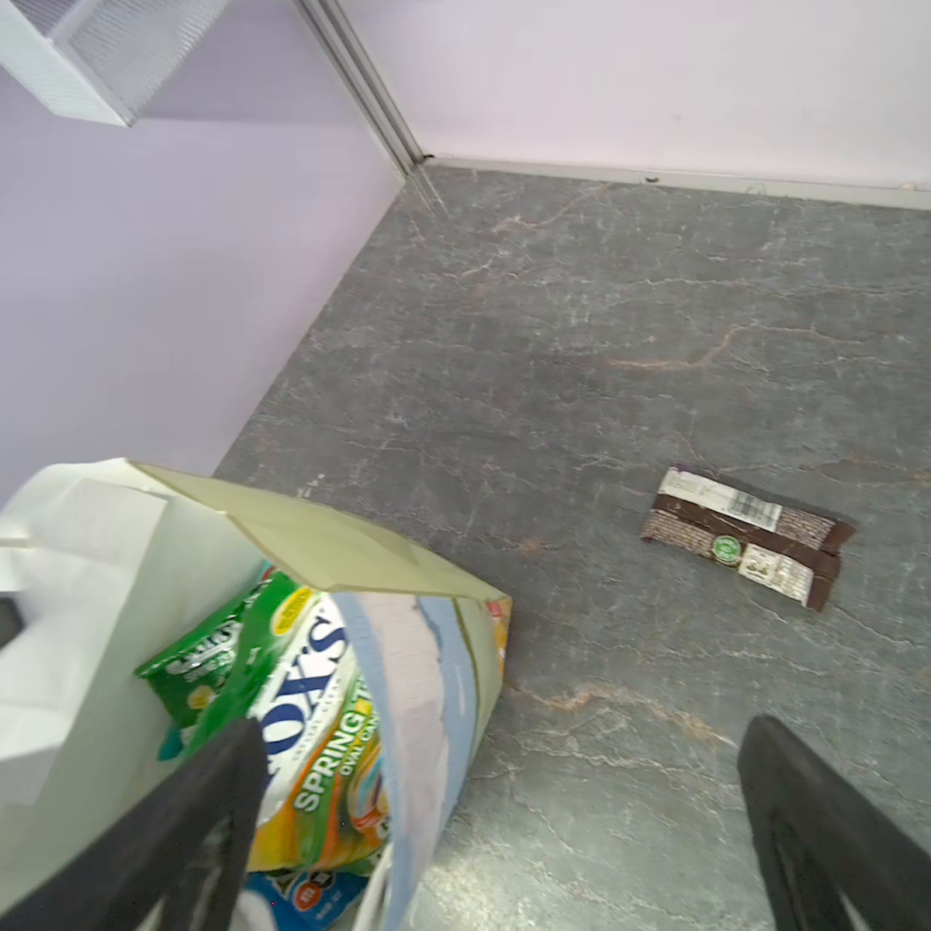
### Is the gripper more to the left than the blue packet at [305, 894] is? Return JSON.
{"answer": false}

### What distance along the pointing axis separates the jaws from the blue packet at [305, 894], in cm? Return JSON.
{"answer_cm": 8.2}

